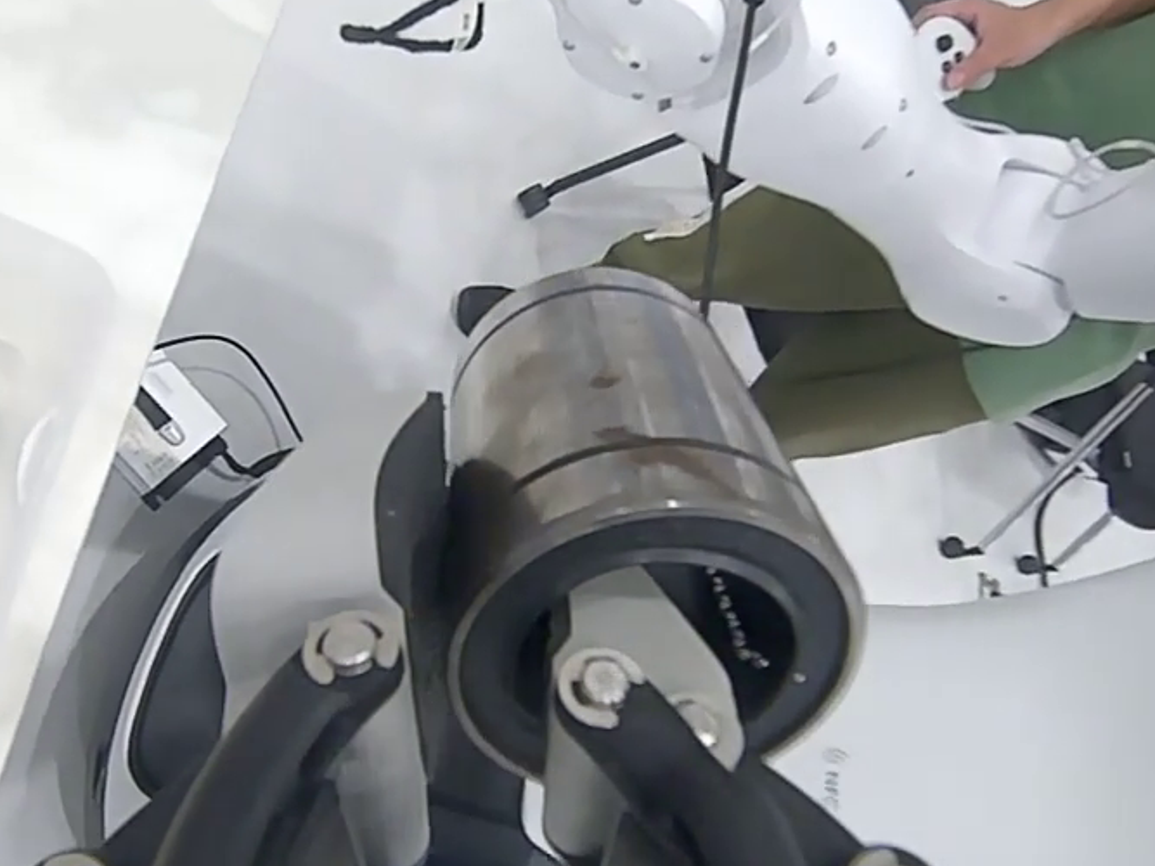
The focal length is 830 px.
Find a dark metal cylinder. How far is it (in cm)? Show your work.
Pixel: (610, 437)
Opposite edges: (450, 533), (810, 496)
Span in pixels = √((810 - 450)² + (533 - 496)²) = 362 px
Real span ≈ 5.0 cm
Distance = focal length × real span / span in pixels = 830 × 5.0 / 362 = 11.5 cm
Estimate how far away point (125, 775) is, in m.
0.807
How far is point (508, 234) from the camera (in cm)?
155.3
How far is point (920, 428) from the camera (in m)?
0.992
